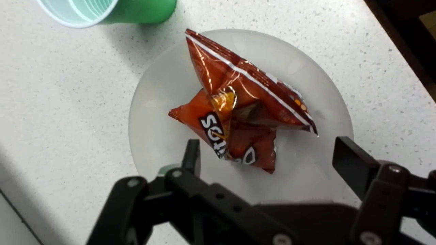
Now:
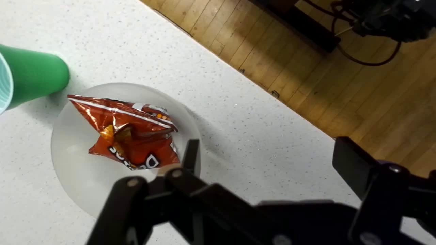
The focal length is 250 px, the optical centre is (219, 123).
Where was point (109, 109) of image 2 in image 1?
[234, 68]
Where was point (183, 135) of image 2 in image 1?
[298, 137]
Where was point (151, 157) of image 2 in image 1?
[251, 150]
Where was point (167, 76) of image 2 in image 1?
[304, 48]
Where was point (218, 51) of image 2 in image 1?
hidden
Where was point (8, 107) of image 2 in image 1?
[101, 21]
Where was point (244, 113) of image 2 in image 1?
[393, 135]
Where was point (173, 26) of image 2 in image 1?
out of view
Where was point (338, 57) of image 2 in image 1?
out of view
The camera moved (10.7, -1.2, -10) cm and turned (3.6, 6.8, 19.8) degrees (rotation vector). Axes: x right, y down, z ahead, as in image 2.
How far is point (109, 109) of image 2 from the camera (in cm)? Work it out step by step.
In image 1: (234, 68)
Lens distortion: small
Without the rotation = (234, 68) rotated by (-3.6, -6.8, -19.8) degrees = (188, 87)
Shift in x = 188 − 109 = 79 px
Pixels from centre = 188 − 219 = -31 px
Depth = (focal length × move right − pixels from centre × move ahead) / shift = (250 × 10.7 − (-31) × (-10)) / 79 = (2675 − 310) / 79 = 2365 / 79 = 29.9 cm
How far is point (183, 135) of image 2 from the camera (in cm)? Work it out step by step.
In image 1: (298, 137)
Lens distortion: small
Without the rotation = (298, 137) rotated by (-3.6, -6.8, -19.8) degrees = (270, 130)
Shift in x = 270 − 183 = 87 px
Pixels from centre = 270 − 219 = 51 px
Depth = (focal length × move right − pixels from centre × move ahead) / shift = (250 × 10.7 − 51 × (-10)) / 87 = (2675 − (-510)) / 87 = 3185 / 87 = 36.6 cm
